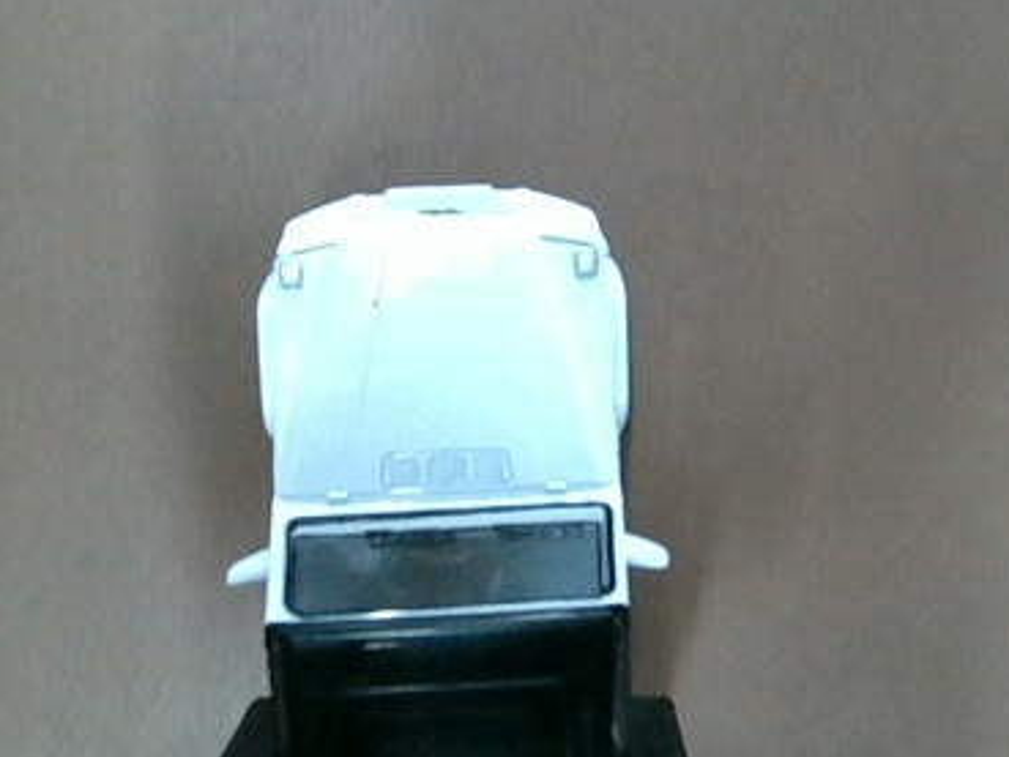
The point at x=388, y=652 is 4.5 centimetres above the table.
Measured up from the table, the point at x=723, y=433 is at 0.0 centimetres.
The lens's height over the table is 16.6 centimetres.
